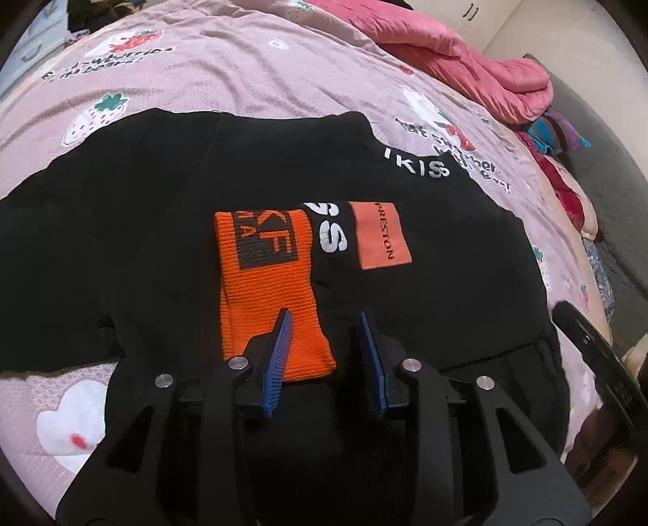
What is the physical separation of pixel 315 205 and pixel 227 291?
70 millimetres

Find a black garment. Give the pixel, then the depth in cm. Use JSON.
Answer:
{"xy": [122, 243], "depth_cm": 8.8}

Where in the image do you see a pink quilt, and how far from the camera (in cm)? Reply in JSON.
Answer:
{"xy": [466, 69], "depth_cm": 63.7}

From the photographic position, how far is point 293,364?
0.10 m

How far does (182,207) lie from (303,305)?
0.257ft

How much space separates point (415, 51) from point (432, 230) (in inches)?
31.23

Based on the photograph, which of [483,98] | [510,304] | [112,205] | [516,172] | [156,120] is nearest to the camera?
[112,205]

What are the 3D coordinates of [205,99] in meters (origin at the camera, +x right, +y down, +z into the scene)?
(-0.104, -0.140, 0.170)

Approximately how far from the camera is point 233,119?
6.11 inches

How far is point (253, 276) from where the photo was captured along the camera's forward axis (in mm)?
111

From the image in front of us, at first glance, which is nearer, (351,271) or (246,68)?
(351,271)

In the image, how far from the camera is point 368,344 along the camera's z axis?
0.09 metres

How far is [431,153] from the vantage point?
272 millimetres

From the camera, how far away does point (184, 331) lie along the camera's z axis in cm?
8.5

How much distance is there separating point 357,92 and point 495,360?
335 millimetres

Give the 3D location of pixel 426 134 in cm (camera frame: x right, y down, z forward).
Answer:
(14.1, -16.9, 29.2)

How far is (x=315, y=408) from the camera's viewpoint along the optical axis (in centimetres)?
9.7

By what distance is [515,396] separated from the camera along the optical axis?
13.6cm

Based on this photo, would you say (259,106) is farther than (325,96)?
No
